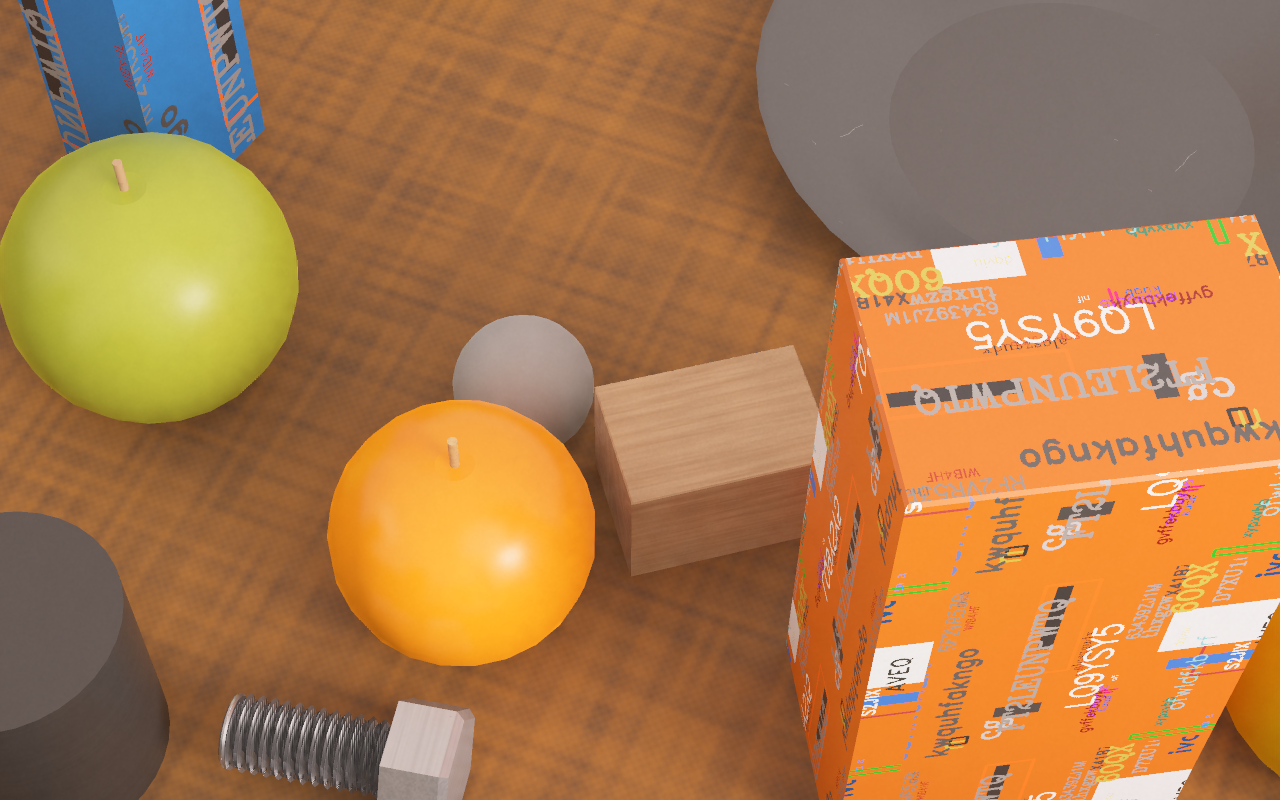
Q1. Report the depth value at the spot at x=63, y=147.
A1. 65.6 centimeters

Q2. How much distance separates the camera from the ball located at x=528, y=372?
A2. 55.9 centimeters

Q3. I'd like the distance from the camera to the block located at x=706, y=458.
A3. 54.4 centimeters

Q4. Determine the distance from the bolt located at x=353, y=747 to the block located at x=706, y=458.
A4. 11.8 centimeters

